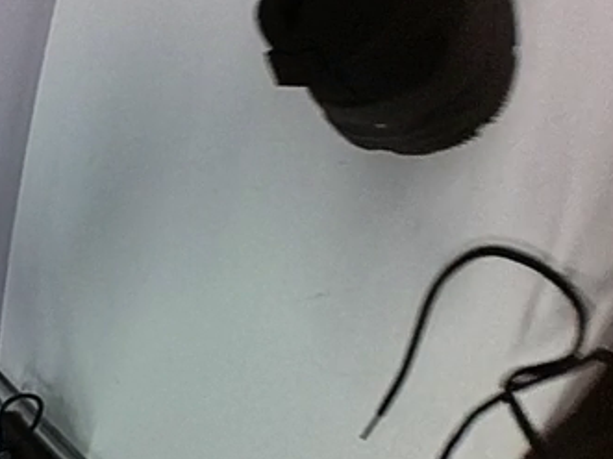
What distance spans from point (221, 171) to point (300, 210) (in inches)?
2.67

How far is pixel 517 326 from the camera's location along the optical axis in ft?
0.905

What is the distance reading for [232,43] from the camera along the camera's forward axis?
0.388 m

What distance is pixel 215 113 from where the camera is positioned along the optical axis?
0.396 metres

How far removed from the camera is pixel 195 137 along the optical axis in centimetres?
40.6

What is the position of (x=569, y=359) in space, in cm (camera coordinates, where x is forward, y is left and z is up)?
(26.0, -11.6, -5.4)

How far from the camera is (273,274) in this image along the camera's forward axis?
36.4 centimetres

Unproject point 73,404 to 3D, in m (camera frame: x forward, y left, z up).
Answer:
(0.490, 0.192, -0.145)

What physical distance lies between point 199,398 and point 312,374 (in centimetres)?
9.5

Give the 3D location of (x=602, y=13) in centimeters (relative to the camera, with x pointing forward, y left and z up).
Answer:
(25.3, -13.3, 9.6)

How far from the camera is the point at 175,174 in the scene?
41.8cm

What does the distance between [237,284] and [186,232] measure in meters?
0.057

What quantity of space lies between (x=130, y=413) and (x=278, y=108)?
0.812 feet

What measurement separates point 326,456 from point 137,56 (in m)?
0.307

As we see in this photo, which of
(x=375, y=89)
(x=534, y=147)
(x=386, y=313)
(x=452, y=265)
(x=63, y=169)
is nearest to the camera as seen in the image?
(x=375, y=89)

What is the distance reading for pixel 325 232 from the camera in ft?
1.124

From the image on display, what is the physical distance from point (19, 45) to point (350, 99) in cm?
41.2

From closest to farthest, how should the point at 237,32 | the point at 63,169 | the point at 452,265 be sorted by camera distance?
the point at 452,265, the point at 237,32, the point at 63,169

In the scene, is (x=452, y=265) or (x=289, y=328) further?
(x=289, y=328)

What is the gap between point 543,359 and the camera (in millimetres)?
267

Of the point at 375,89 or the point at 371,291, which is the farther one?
the point at 371,291

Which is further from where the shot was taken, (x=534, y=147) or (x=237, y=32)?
(x=237, y=32)

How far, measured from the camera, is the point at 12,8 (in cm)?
51.0
